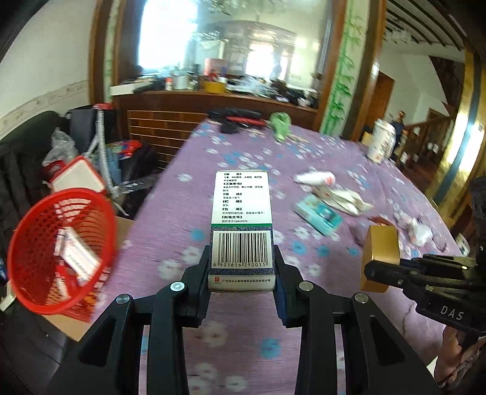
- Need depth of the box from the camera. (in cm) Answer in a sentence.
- Measured from the camera, the box is 10.3 centimeters away.
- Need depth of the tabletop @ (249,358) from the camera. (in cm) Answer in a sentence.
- Measured from the camera, the tabletop is 13.3 centimeters away.
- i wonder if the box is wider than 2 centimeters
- Yes.
